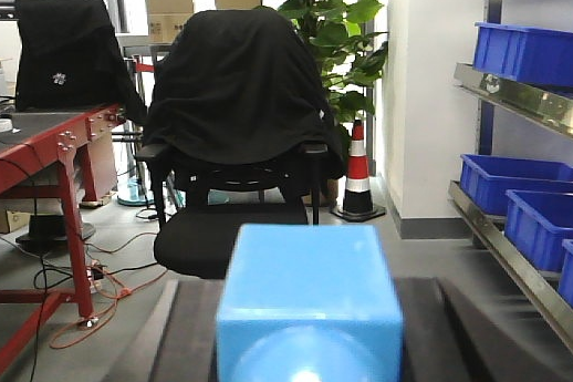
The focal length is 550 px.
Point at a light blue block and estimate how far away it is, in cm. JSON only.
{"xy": [310, 310], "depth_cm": 8.2}
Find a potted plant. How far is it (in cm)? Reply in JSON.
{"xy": [326, 0], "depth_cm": 274.4}
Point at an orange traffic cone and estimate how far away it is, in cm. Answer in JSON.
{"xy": [358, 177], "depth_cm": 280.2}
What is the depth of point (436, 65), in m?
2.301
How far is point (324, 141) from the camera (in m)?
1.831
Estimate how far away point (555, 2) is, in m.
2.178
